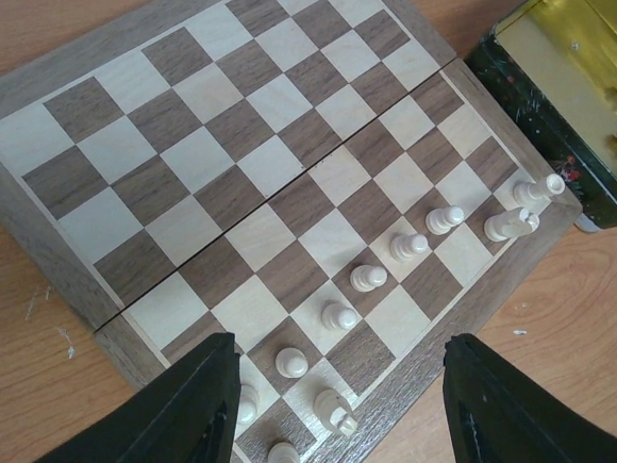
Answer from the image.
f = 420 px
* **gripper centering move for the board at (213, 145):** left 8 cm, then up 0 cm
* **lens-to-board distance:** 24 cm
